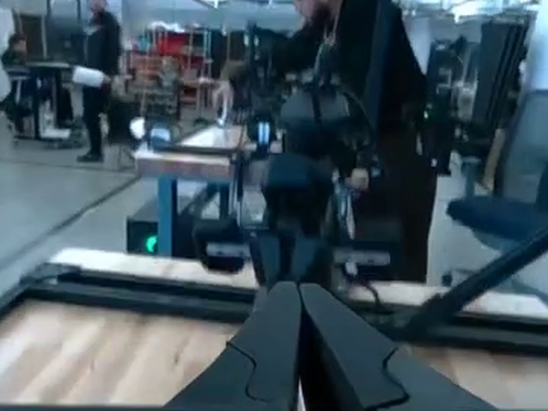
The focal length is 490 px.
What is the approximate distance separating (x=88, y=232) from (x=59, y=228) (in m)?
0.20

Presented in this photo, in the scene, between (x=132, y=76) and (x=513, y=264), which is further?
(x=132, y=76)

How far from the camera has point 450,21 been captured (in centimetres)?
378.1

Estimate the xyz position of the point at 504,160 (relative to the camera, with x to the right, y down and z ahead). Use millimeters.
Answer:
(1203, -236, 2601)

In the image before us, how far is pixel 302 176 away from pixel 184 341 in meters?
0.26

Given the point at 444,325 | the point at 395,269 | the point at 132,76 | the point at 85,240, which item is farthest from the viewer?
the point at 132,76

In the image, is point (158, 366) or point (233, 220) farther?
point (158, 366)

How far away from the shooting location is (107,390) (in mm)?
466

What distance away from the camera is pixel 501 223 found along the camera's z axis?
2.23 m

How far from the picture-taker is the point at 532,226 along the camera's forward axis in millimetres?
2178

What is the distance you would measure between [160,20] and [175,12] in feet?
0.48

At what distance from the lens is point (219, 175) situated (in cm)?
153.6

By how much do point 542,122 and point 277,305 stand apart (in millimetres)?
2714

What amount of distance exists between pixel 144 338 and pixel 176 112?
3.98 metres

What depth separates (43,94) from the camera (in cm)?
462.2

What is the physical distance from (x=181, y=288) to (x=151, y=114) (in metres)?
3.95

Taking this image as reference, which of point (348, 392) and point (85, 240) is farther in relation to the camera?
point (85, 240)

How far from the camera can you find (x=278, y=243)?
1.422 ft

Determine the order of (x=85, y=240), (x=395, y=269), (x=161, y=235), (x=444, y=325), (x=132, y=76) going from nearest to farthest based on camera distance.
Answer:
(x=395, y=269) → (x=444, y=325) → (x=161, y=235) → (x=85, y=240) → (x=132, y=76)

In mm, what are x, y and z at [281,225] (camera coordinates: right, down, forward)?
(6, 18, 439)

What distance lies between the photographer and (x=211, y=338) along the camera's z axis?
1.876 feet

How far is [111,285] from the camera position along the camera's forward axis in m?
0.66

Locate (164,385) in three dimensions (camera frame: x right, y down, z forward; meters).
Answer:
(-0.109, 0.181, 0.481)
